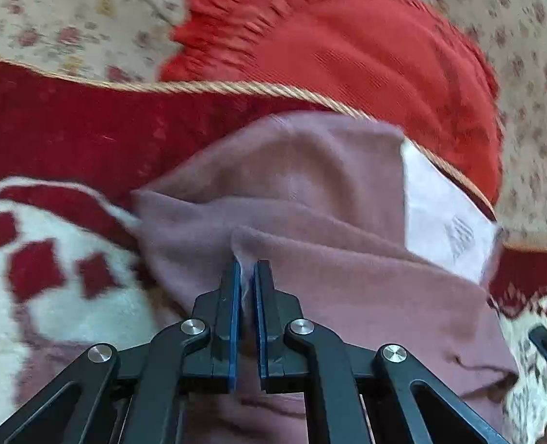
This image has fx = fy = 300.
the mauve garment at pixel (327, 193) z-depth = 0.160 m.
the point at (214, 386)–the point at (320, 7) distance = 0.241 m.
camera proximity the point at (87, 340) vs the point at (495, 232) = The point at (87, 340).
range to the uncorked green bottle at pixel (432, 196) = Not in this picture.
